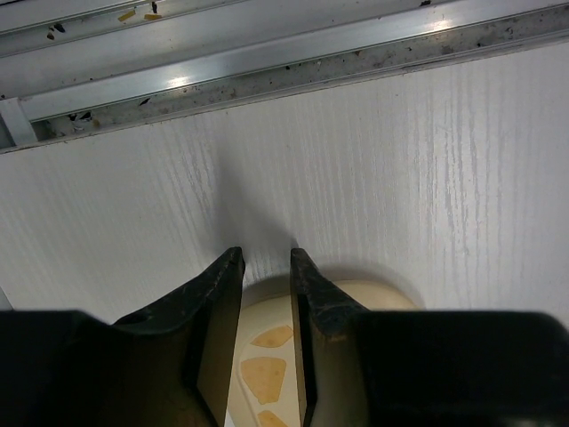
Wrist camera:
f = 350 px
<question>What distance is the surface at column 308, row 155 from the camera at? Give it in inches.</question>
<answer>roughly 5.3 inches</answer>
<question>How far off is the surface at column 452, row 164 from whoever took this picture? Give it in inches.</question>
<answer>roughly 5.4 inches</answer>
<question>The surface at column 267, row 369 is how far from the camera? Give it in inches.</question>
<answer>roughly 6.3 inches</answer>
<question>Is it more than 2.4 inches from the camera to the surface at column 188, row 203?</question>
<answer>yes</answer>
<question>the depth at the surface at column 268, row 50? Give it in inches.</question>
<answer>roughly 5.5 inches</answer>
